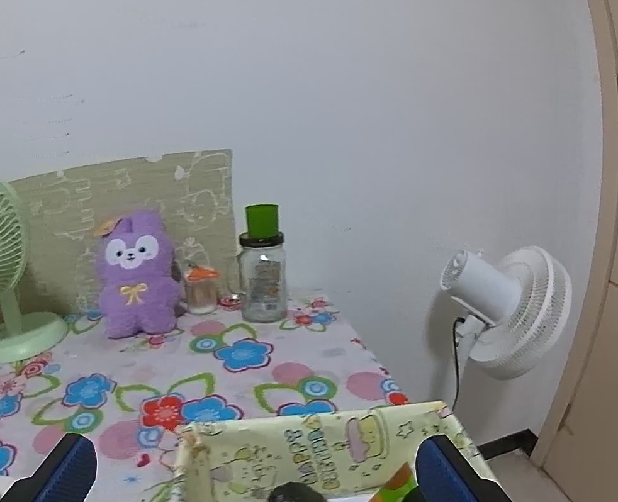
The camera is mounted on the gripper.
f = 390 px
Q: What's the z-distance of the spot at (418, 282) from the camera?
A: Depth: 86.3 cm.
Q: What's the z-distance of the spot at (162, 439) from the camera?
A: Depth: 34.2 cm.
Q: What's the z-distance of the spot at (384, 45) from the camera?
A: Depth: 71.6 cm.
